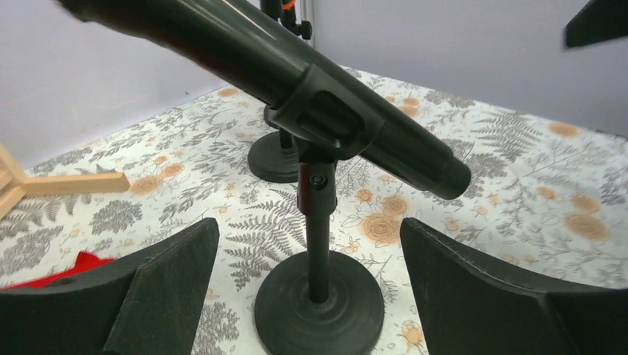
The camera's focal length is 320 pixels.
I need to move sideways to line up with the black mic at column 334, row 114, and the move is 0.01 m to the right.
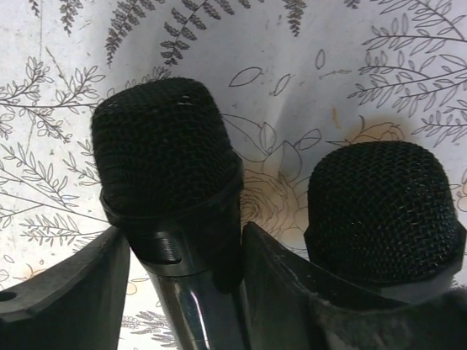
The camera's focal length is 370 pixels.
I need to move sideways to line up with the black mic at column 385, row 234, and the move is 0.06 m to the right.
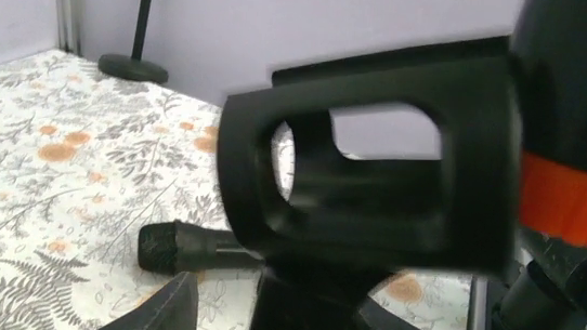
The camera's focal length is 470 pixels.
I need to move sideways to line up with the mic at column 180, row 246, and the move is 0.07 m to the left.
